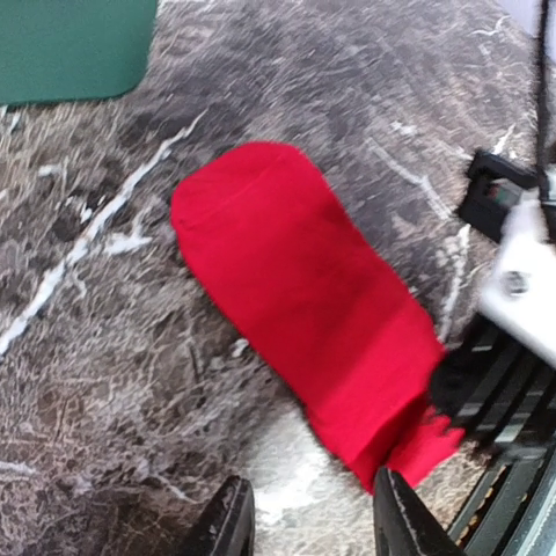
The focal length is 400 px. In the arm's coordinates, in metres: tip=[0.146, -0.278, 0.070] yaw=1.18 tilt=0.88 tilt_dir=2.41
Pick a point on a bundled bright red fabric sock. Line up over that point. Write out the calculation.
Bundled bright red fabric sock: pixel (275, 249)
Where the gripper would land: (253, 468)
Gap right in the image ≈ 0.006 m
Gap up in the image ≈ 0.093 m
Image right, in the arm's axes = (cos(yaw), sin(yaw)) = (cos(1.18), sin(1.18)) = (0.381, 0.925)
Image up, in the arm's axes = (-sin(yaw), cos(yaw)) = (-0.925, 0.381)
Move = gap right * image right + gap up * image up = 0.006 * (0.381, 0.925) + 0.093 * (-0.925, 0.381) = (-0.084, 0.041) m
Target = tip + move = (0.146, -0.278) + (-0.084, 0.041) = (0.062, -0.237) m
Length of the move = sqrt((-0.084)^2 + 0.041^2) = 0.093 m
Already lined up (within 0.02 m)? 0.093 >= 0.02, so no
